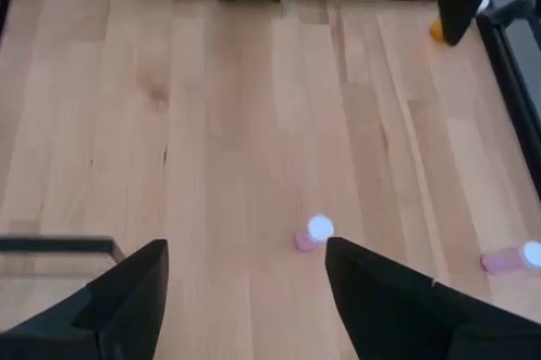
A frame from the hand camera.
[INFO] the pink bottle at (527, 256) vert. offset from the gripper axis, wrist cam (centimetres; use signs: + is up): -13
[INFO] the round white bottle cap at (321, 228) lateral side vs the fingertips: right
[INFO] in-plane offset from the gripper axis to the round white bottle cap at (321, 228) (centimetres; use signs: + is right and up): +9, -10
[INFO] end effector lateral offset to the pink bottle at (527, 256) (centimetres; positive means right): +30
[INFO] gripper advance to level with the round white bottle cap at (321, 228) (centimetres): 22
